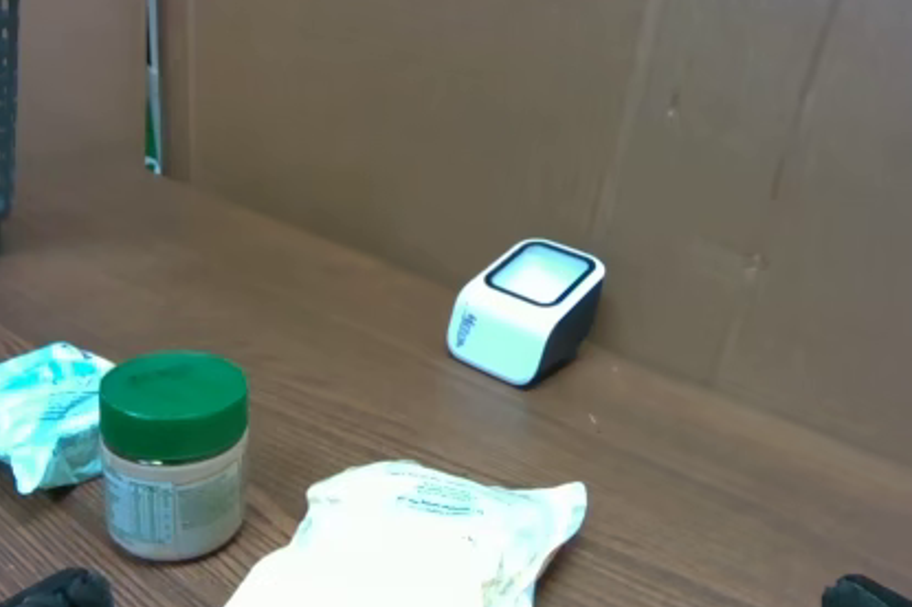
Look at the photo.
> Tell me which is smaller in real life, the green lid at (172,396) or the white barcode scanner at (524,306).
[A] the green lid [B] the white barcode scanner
[A] the green lid
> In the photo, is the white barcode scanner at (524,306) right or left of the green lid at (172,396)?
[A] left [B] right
[B] right
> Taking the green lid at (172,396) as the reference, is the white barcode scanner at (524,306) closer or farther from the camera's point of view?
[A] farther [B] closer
[A] farther
